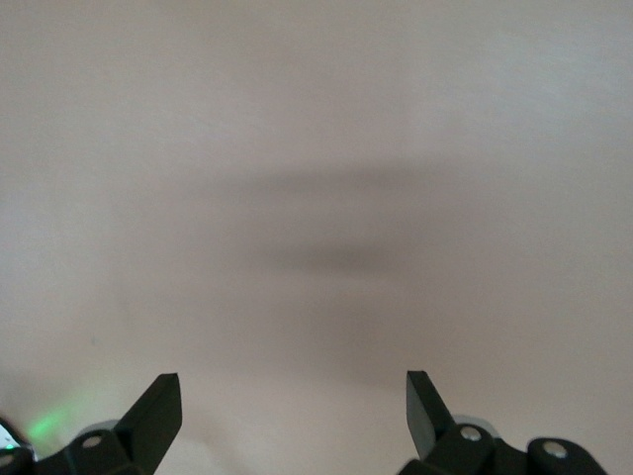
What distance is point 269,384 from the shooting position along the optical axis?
1.927 ft

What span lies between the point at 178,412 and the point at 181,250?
45.8cm

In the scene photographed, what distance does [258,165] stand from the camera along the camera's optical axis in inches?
19.51

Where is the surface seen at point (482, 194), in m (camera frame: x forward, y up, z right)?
(0.412, 0.048, 0.176)

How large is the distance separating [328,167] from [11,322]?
76.8 cm

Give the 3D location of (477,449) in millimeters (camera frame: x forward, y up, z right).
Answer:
(97, -54, 41)

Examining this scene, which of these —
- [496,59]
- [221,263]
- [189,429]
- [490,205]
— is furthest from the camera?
[189,429]

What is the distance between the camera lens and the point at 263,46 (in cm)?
45.1

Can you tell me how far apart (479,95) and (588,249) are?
19.5 centimetres

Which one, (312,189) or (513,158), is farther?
(312,189)

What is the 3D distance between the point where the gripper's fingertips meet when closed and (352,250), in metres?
0.326

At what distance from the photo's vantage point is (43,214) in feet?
2.176

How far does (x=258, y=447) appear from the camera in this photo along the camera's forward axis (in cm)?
63.1

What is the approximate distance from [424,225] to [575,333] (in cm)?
20.1

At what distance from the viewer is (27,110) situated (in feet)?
2.000

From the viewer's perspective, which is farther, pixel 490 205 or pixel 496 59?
pixel 490 205

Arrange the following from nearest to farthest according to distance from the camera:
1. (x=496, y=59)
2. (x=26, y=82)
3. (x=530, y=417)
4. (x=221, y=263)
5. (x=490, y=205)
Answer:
(x=496, y=59)
(x=490, y=205)
(x=530, y=417)
(x=221, y=263)
(x=26, y=82)

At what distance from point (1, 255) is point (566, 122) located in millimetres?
944

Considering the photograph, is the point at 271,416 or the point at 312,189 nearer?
the point at 312,189

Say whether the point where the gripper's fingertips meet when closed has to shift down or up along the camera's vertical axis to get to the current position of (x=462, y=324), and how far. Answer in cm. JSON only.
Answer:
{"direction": "down", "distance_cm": 4.2}

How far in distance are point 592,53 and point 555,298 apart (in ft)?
0.800

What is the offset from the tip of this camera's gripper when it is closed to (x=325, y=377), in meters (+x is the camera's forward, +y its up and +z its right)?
(0.383, -0.138, 0.021)

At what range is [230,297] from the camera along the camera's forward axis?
0.568 meters

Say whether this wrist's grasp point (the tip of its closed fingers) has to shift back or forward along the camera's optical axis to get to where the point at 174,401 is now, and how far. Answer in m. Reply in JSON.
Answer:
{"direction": "back", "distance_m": 0.018}

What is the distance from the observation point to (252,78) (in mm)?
467

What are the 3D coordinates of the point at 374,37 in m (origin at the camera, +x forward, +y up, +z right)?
(0.407, 0.216, 0.059)

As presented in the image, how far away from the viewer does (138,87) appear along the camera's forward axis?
0.526m
